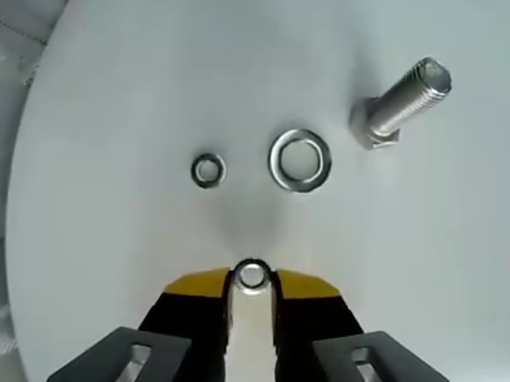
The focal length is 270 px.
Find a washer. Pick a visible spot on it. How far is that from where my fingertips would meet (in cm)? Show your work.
Where the fingertips would meet: at (247, 276), depth ≈ 12.5 cm
Washer: at (296, 137), depth ≈ 14.4 cm
Forward = object depth - fingertip depth = 14.4 - 12.5 = 1.9 cm
Right of the fingertips ≈ 2.7 cm
Down from the fingertips ≈ -7.2 cm
Straight-line distance = √(forward² + right² + down²) = √(1.9² + 2.7² + (-7.2)²) = 7.9 cm
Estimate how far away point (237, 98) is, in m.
0.15
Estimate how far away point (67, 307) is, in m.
0.12
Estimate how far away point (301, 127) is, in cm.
14.6
